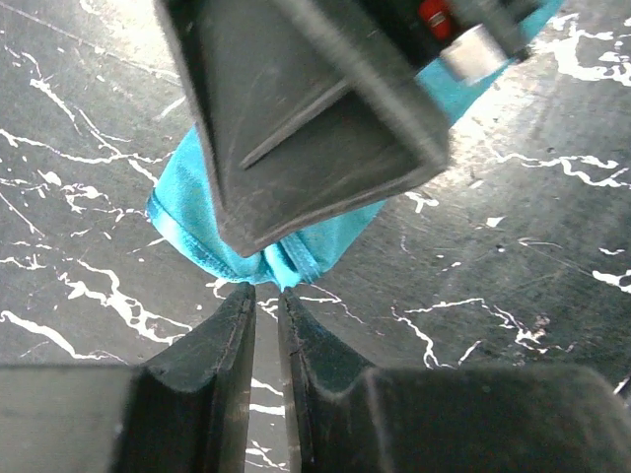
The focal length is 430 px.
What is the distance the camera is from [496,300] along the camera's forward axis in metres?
0.214

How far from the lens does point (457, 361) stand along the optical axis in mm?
224

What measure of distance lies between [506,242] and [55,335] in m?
0.247

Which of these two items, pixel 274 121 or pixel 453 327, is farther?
pixel 453 327

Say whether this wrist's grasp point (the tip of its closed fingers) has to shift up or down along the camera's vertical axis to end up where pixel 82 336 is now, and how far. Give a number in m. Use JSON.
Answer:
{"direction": "down", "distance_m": 0.039}

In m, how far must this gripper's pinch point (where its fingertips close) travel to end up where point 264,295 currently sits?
0.073

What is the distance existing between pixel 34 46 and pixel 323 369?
8.32 inches

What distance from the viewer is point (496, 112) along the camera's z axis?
192mm

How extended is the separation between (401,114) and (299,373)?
0.165 feet

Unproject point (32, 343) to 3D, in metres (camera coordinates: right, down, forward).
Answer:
(-0.168, 0.064, 0.234)

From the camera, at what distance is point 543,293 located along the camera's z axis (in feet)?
0.698

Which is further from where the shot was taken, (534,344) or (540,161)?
(534,344)

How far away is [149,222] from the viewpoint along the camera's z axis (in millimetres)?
212

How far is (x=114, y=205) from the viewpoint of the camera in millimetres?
210

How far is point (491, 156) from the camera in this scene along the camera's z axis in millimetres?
197

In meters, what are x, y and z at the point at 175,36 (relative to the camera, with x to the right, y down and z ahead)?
(-0.030, -0.042, 0.087)

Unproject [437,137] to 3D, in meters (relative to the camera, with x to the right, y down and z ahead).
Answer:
(0.022, -0.018, 0.082)

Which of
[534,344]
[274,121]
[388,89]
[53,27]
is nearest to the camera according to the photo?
[388,89]

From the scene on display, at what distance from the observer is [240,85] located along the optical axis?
99 millimetres

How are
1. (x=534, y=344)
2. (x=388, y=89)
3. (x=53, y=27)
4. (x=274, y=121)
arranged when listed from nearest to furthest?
(x=388, y=89) → (x=274, y=121) → (x=53, y=27) → (x=534, y=344)

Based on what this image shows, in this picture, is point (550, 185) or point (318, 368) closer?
point (318, 368)

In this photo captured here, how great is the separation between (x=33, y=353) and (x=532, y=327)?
0.276 m

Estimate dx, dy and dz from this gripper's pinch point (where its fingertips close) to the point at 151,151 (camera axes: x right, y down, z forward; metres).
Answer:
(-0.062, -0.061, 0.054)

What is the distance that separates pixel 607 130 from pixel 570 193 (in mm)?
29

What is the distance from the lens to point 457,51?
8.0 centimetres

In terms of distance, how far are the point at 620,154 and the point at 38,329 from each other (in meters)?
0.307

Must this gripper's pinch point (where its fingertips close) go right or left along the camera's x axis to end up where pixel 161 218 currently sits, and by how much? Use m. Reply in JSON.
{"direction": "left", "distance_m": 0.050}
